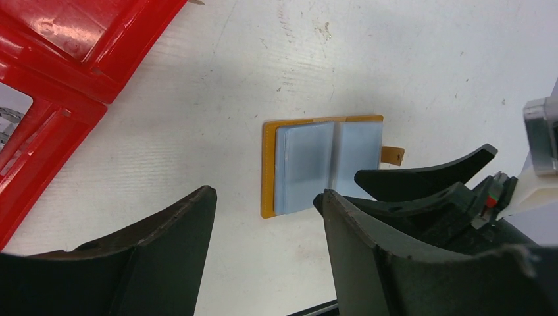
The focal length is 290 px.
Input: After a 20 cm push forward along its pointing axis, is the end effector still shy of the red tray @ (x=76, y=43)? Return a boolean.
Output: False
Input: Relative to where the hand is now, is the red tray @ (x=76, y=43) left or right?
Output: Left.
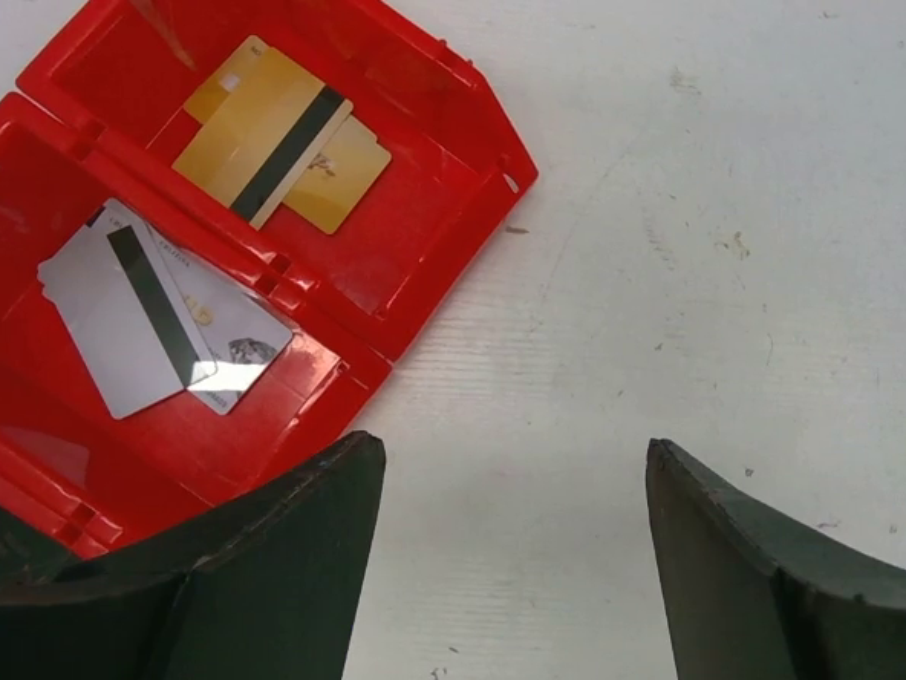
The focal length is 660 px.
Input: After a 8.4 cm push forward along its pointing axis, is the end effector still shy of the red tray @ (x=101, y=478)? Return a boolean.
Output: False
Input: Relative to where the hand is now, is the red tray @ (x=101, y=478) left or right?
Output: Left.
